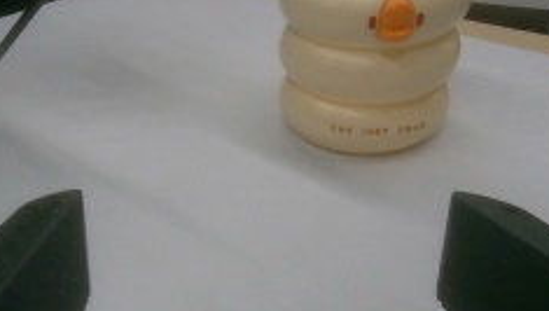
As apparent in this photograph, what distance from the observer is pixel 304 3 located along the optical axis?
0.277m

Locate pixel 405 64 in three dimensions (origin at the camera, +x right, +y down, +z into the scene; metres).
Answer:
(0.067, -0.047, 0.279)

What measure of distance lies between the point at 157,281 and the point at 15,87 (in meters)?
0.255

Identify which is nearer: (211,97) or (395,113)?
(395,113)

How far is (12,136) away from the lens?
33.4cm

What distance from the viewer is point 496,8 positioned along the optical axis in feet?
7.429

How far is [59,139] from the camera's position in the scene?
0.332m

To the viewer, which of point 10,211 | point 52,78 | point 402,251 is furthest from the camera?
point 52,78

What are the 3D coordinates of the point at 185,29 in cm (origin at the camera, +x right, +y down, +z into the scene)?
(-8.7, -12.1, 49.0)

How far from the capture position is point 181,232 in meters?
0.257

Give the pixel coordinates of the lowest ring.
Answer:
(365, 122)

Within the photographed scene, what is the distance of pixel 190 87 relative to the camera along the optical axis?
15.38 inches

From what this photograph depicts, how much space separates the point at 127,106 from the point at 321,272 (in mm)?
206

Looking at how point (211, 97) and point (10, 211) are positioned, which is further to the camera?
point (211, 97)

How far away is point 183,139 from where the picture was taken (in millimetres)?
331

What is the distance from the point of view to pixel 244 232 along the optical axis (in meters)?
0.257

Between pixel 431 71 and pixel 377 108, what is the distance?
0.034 metres

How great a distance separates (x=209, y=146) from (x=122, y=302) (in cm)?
12.9
